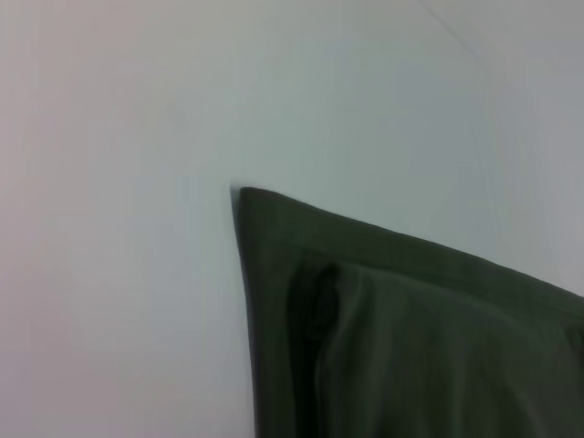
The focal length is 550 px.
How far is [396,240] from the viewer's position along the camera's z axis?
28.4cm

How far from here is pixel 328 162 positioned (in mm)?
264

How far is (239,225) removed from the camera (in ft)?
0.686

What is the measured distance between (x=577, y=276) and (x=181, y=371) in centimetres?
42.7

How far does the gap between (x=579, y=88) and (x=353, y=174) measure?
1.973ft

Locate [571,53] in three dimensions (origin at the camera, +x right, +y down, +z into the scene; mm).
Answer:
(389, -231, 766)

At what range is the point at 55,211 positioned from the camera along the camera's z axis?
0.159 m

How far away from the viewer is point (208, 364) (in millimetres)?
182

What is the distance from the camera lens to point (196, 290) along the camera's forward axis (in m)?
0.187

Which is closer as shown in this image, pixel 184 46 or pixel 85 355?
pixel 85 355

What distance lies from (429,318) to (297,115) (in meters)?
0.118

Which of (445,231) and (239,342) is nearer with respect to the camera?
(239,342)

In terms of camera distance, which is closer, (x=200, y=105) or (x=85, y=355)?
(x=85, y=355)

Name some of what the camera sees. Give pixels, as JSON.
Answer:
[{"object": "shirt", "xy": [383, 328]}]

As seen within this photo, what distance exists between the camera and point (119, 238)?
0.562 ft

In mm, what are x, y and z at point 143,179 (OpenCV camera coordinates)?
(-48, -14, 186)

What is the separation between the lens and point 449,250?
0.323 metres

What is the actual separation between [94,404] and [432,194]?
0.782 ft
